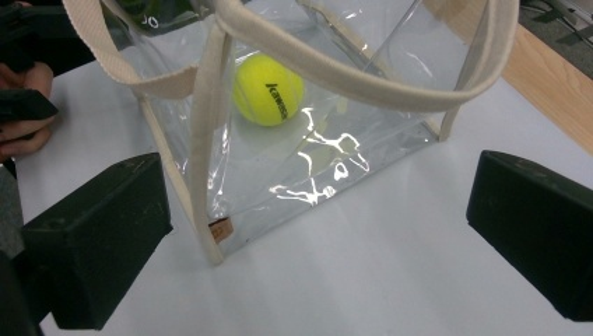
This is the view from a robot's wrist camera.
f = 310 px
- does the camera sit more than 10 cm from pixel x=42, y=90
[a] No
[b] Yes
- [b]
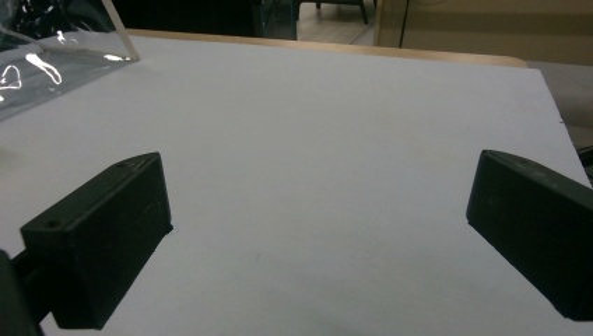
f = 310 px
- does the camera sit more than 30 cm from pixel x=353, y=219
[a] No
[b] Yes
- [a]
